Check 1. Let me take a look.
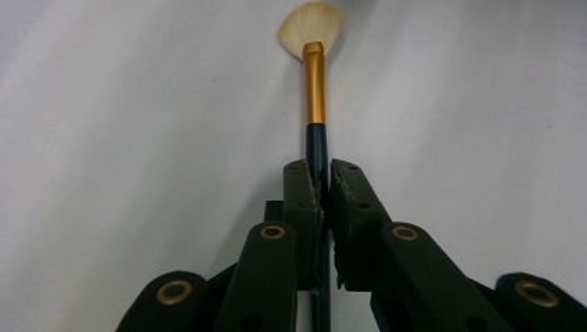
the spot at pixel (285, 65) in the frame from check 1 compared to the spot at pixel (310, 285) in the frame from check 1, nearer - The spot at pixel (310, 285) in the frame from check 1
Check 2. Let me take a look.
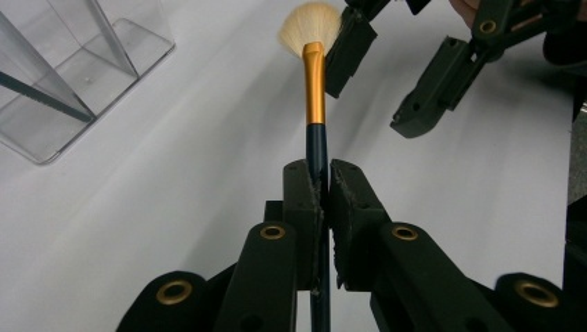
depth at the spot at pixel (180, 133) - 204 mm
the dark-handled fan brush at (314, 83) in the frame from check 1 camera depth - 104 mm
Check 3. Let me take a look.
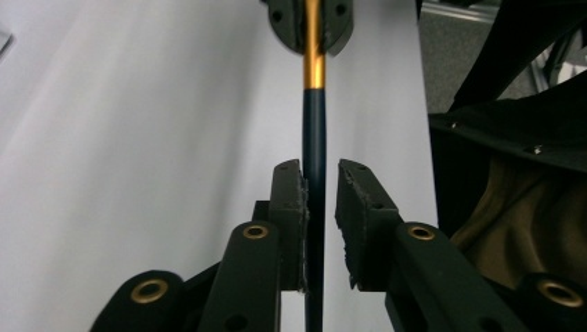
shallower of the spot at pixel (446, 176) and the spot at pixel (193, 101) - The spot at pixel (193, 101)
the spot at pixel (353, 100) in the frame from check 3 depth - 221 mm
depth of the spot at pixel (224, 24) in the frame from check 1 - 130 mm
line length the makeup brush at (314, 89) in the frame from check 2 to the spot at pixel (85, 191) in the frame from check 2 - 164 mm
